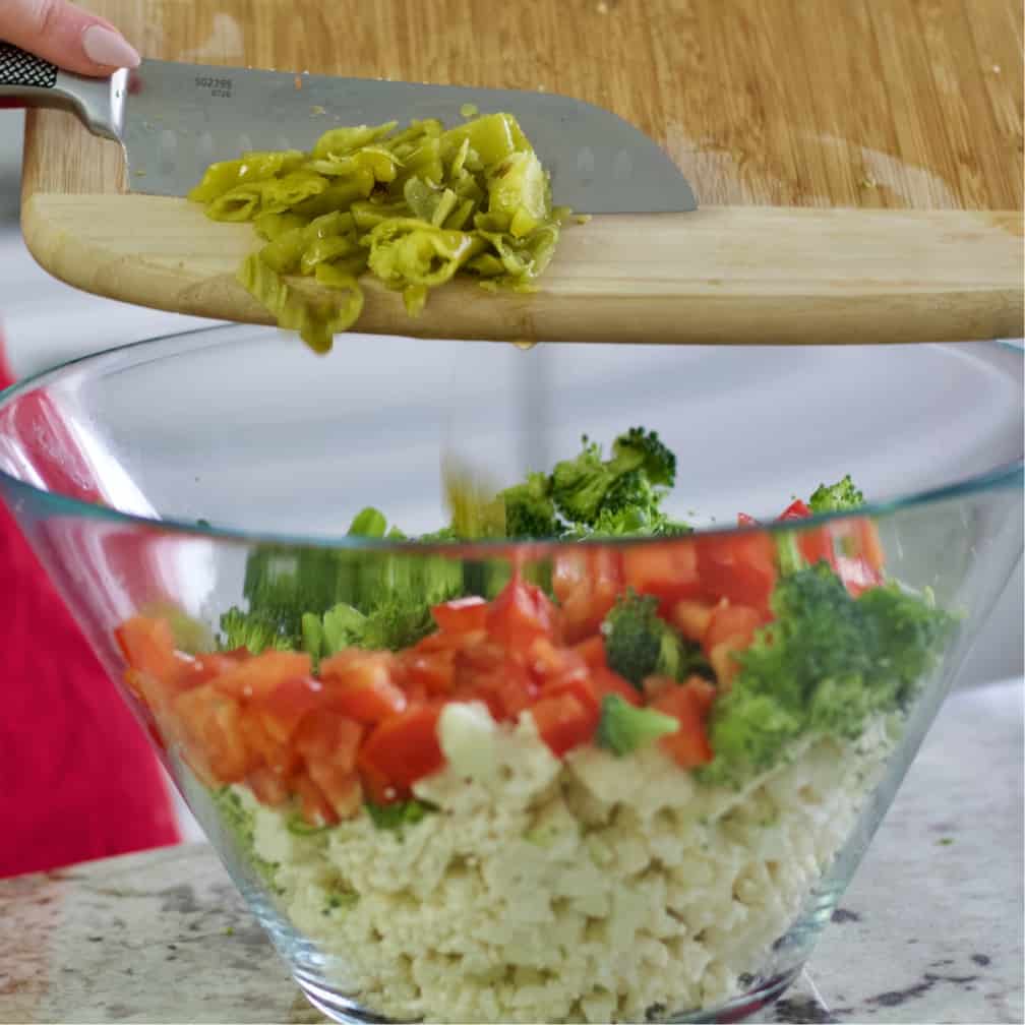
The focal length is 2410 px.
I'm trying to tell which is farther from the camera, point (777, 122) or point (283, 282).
point (777, 122)
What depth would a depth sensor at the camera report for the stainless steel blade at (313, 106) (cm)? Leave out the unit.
74.9
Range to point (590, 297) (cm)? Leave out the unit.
67.1
